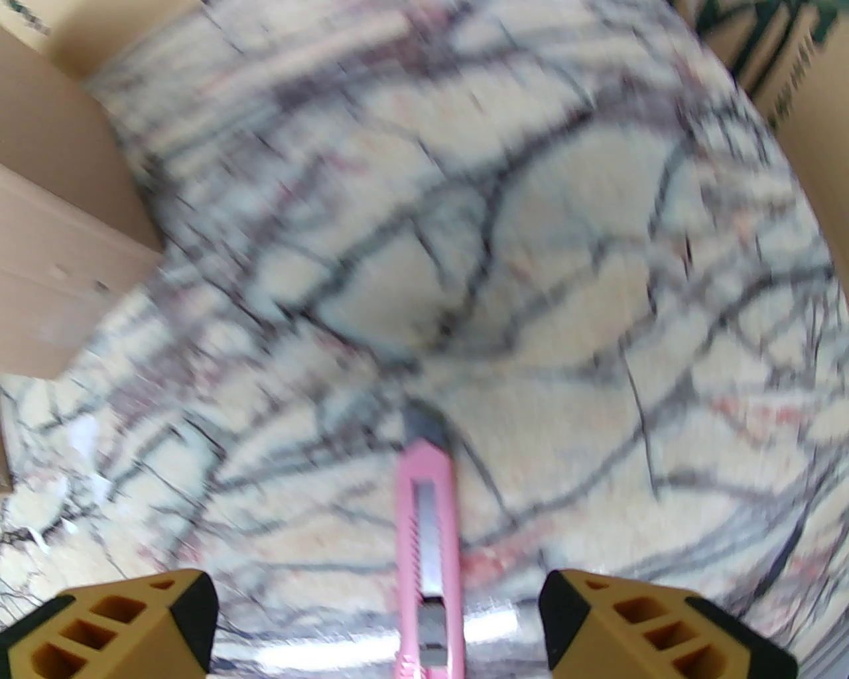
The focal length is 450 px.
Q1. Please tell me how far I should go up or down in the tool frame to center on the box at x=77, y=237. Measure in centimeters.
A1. 5.0 up

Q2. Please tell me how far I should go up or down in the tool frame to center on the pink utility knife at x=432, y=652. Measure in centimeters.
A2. 12.5 down

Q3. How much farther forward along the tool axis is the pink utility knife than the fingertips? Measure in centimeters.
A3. 2.8

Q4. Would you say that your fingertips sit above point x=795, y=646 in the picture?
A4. yes

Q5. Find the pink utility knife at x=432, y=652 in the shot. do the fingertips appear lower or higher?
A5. higher

